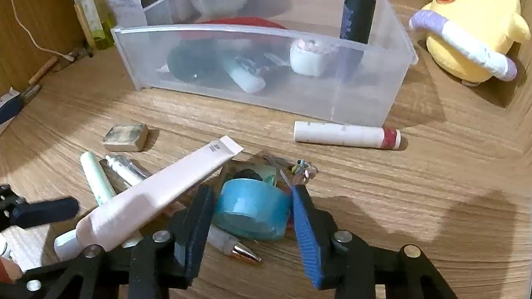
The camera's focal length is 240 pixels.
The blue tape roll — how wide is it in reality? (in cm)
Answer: 4
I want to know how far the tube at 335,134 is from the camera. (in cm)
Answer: 16
